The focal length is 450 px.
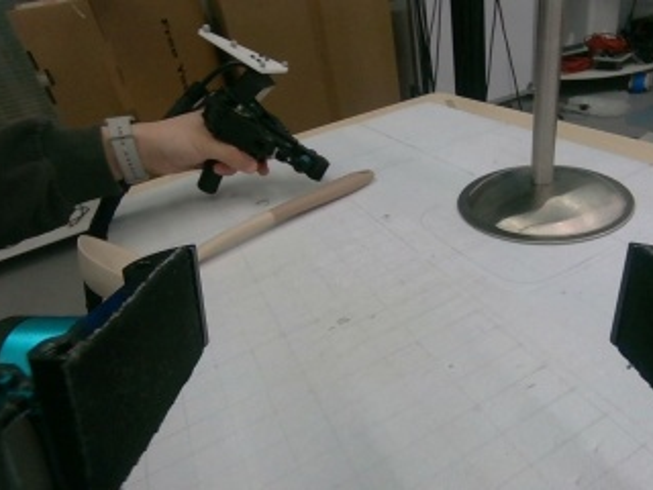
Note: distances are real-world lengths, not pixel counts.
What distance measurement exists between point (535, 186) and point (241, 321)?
27.9 cm

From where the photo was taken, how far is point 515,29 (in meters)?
2.30

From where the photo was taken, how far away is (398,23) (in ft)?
7.15

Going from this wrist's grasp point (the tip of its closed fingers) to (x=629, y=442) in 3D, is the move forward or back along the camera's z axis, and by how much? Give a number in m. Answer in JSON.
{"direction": "forward", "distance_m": 0.079}

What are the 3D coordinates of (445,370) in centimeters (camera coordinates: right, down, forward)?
(6.9, 7.2, 25.0)

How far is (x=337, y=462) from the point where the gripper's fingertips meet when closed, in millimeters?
147

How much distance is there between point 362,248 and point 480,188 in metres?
0.13

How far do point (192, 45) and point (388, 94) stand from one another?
2.997 feet

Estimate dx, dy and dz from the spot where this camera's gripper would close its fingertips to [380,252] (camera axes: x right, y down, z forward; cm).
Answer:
(2.8, 0.0, 26.1)

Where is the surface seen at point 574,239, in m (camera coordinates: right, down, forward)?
(0.188, -0.004, 0.323)

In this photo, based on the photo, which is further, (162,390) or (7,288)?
(7,288)

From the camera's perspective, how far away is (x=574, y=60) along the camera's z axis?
264.0 cm

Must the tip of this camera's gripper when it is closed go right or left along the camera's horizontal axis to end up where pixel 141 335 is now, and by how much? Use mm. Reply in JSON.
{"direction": "left", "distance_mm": 46}

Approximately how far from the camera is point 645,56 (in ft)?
8.23

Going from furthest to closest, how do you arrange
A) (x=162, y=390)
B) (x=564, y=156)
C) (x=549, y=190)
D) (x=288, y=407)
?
(x=564, y=156), (x=549, y=190), (x=288, y=407), (x=162, y=390)

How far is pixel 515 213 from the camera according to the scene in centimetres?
36.3

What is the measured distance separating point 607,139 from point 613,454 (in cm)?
39.5

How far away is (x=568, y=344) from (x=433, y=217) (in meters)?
0.18

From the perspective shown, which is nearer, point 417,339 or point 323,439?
point 323,439

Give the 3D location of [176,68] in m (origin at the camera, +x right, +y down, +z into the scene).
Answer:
(-0.590, -0.700, 1.800)

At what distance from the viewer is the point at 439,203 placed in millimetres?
423

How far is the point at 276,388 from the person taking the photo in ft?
0.88

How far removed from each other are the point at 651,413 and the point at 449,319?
0.386 ft

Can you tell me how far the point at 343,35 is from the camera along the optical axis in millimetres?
1975

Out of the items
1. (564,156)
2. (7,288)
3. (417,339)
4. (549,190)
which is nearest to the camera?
(417,339)

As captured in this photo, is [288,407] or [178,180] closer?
[288,407]

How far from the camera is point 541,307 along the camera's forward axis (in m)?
0.28
